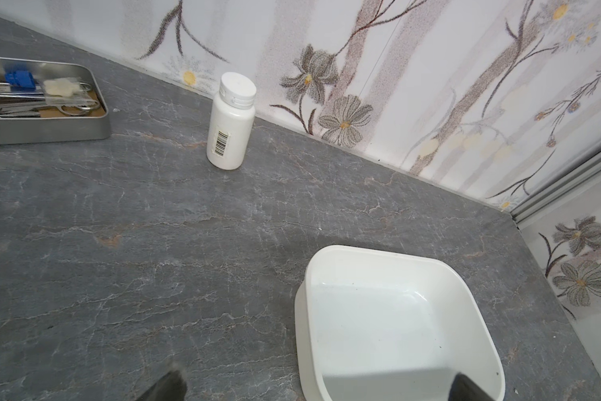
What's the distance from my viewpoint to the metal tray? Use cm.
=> 29.5 cm
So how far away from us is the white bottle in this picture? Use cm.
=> 31.0 cm
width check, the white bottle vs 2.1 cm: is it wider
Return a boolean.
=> true
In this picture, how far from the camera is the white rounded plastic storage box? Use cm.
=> 34.7 cm
